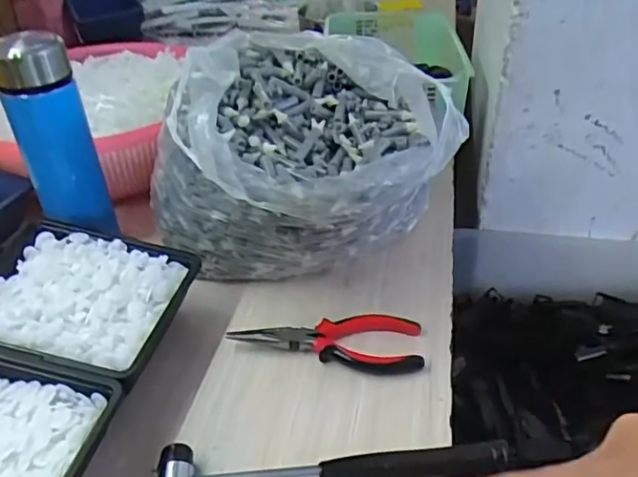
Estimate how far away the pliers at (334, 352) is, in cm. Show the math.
Edges: (225, 335), (420, 333)
Real size across the line of sight ≈ 16.6 cm
Apparent size = √((420 − 225)² + (335 − 333)²) = 195 px
Focal length ≈ 570 px
Distance from the camera = focal length × real size / apparent size = 570 × 16.6 / 195 = 48.5 cm
